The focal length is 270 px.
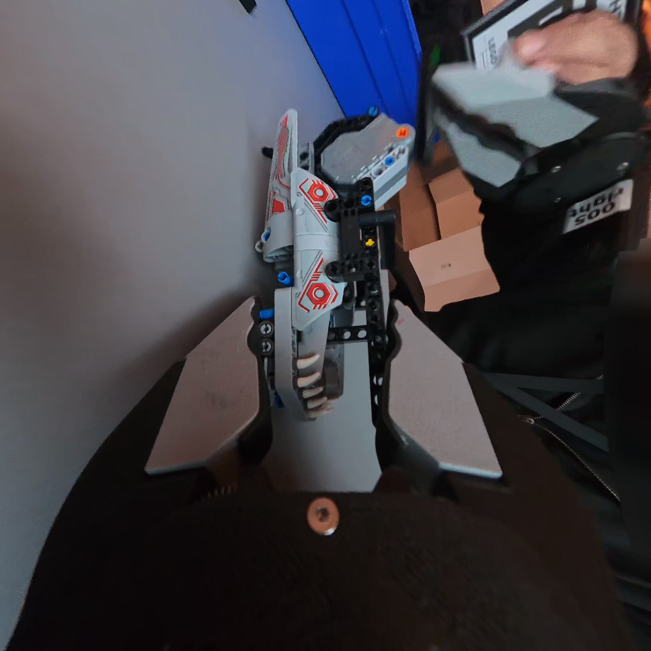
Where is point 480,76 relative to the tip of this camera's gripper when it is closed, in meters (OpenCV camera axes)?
(0.088, -0.126, 0.002)

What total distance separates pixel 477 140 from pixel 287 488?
248 millimetres

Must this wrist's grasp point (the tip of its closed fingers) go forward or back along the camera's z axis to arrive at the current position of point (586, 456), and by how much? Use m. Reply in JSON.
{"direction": "forward", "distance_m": 0.148}

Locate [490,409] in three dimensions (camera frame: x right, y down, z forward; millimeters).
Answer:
(45, 23, 75)

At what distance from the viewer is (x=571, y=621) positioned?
0.130 ft

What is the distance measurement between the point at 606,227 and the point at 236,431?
0.267 metres

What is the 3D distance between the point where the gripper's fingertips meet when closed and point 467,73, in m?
0.151

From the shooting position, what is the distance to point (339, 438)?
199 mm

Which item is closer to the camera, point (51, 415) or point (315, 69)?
point (51, 415)

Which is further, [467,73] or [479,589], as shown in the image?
[467,73]

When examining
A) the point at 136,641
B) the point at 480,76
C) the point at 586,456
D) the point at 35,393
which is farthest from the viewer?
the point at 586,456

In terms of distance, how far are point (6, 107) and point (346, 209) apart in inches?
4.59

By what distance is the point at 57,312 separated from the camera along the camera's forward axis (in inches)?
3.37

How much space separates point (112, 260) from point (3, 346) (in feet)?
0.134

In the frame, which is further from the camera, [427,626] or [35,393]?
[35,393]

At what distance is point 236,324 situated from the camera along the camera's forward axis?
0.108 m

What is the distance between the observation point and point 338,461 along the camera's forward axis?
19.1cm

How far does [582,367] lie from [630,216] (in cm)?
21.0

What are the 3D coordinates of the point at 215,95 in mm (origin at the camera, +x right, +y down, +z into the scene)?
(-67, -141, 167)

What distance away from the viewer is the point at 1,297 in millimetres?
76

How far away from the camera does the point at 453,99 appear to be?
6.47 inches

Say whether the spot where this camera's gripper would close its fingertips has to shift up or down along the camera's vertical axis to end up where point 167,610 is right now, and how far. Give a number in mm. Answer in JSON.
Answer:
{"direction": "down", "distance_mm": 56}

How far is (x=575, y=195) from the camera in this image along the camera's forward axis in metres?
0.219

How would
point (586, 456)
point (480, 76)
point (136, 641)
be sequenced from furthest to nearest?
point (586, 456) > point (480, 76) > point (136, 641)

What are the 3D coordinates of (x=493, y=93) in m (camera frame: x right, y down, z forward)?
(0.097, -0.133, 0.157)

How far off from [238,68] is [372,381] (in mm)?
232

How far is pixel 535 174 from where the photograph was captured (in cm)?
20.7
